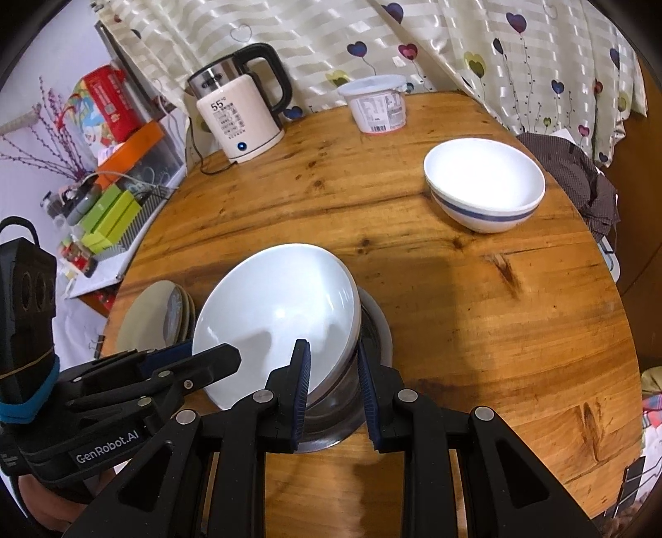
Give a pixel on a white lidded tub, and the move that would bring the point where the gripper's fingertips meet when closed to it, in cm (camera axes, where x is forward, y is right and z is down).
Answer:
(376,103), offset (18.7, 6.9, -30.8)

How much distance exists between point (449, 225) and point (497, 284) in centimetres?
7.8

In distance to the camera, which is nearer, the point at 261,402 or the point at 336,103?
the point at 261,402

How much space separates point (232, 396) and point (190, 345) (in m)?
0.047

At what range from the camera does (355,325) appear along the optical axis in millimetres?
120

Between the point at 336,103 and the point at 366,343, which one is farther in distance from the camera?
the point at 336,103

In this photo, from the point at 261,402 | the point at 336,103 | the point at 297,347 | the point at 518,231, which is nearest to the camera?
the point at 261,402

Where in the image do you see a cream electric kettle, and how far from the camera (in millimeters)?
(240,116), 402 millimeters

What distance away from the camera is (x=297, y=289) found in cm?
17.8

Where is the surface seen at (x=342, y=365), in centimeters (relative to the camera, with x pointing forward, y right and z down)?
(11.4, 0.5, 3.9)

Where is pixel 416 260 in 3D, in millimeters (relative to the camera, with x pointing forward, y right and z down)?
(217, 77, -19)

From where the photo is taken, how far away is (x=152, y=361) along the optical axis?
0.131 meters

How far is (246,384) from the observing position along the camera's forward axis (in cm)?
15.6

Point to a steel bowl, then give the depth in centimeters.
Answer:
[374,331], 14.8 centimeters

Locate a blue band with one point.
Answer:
[483,216]

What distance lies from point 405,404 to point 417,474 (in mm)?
28

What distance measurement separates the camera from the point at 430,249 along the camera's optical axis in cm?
21.8

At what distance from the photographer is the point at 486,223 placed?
0.163 m

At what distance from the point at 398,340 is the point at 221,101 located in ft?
1.654

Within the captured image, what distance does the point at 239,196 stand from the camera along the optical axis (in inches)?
15.48

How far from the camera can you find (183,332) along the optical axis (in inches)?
8.98
